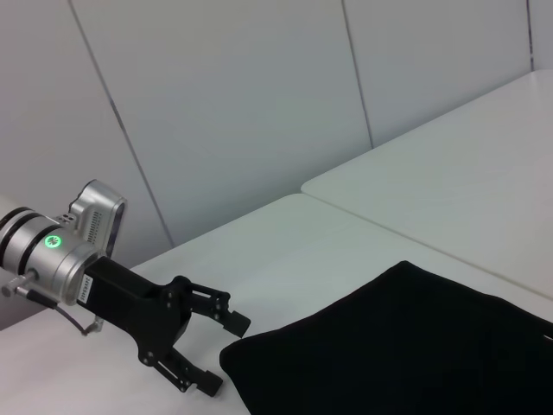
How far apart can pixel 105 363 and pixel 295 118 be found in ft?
1.629

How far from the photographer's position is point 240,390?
470 mm

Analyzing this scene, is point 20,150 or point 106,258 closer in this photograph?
point 106,258

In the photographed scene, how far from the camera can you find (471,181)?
2.339ft

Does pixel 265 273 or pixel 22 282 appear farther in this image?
pixel 265 273

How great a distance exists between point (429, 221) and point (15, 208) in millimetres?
456

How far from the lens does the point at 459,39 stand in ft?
3.153

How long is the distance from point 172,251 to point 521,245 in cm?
47.9

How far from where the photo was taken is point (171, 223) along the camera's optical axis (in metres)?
0.861

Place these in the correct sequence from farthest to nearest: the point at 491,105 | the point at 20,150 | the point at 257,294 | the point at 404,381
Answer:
the point at 491,105
the point at 20,150
the point at 257,294
the point at 404,381

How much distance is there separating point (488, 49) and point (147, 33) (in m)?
0.631

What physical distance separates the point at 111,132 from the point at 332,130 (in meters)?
0.369

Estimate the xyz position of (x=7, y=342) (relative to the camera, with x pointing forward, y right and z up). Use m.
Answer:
(0.679, -0.352, -0.172)

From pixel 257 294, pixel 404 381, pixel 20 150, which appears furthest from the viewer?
pixel 20 150

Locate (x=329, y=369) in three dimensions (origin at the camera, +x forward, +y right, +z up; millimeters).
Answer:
(463, 42, -142)

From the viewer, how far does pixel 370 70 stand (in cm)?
91.1

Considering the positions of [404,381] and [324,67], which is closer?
[404,381]

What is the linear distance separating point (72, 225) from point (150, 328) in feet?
0.440

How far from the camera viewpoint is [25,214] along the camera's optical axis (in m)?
0.459

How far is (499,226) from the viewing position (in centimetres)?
59.4

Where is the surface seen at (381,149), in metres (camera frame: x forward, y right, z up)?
(0.922, 0.175, 0.105)

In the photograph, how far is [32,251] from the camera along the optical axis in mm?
443

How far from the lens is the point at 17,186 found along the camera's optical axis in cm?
75.5
